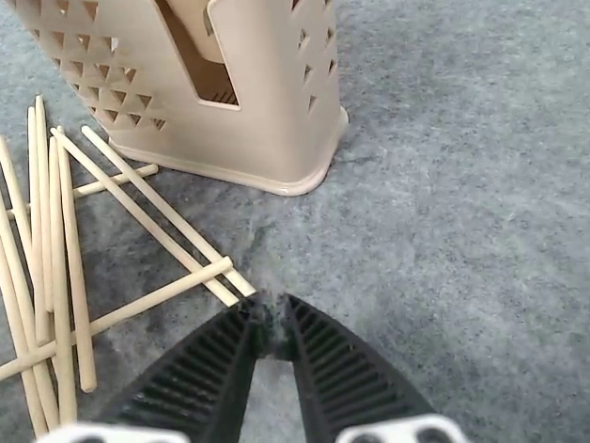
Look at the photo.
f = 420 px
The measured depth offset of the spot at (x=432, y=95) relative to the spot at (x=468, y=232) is 55 millimeters.
